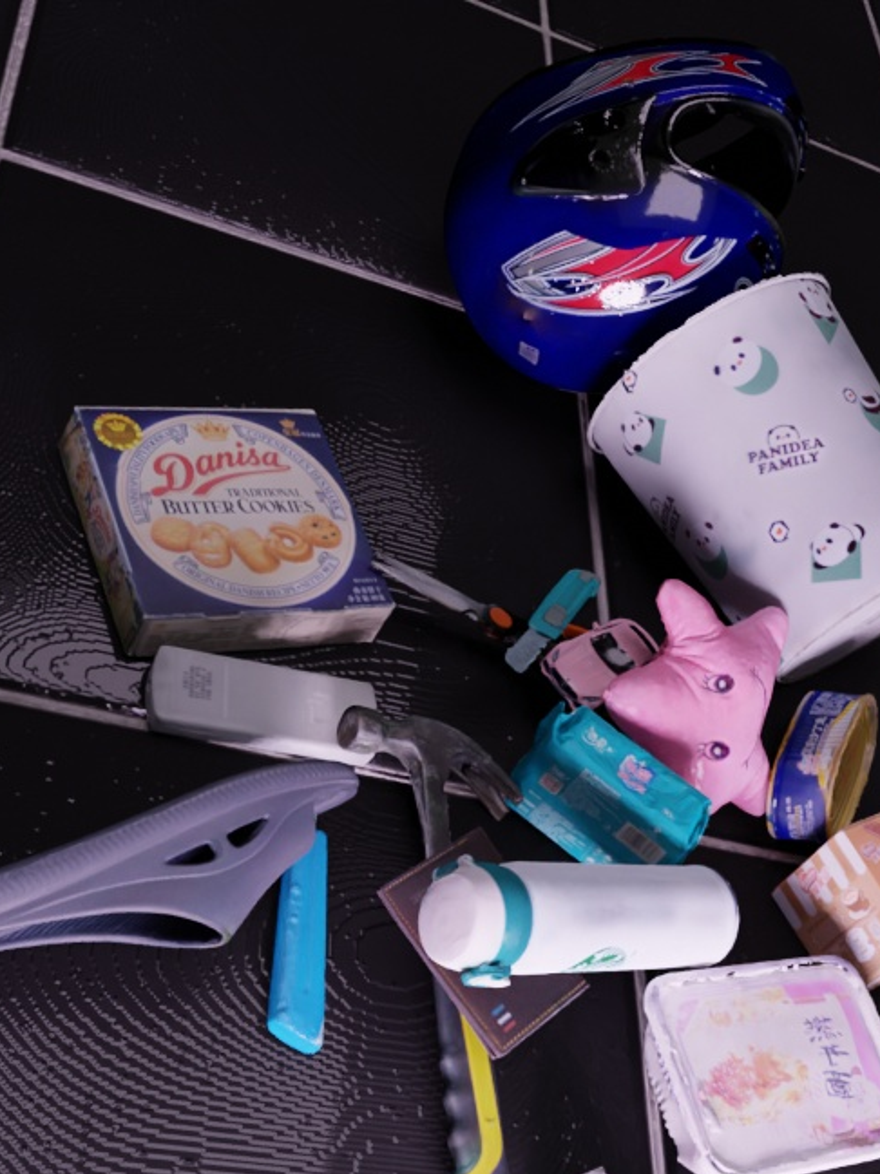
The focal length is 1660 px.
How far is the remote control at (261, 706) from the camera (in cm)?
106.9
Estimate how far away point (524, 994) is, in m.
0.990
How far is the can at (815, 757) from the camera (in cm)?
123.6
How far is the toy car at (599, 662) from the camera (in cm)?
119.0
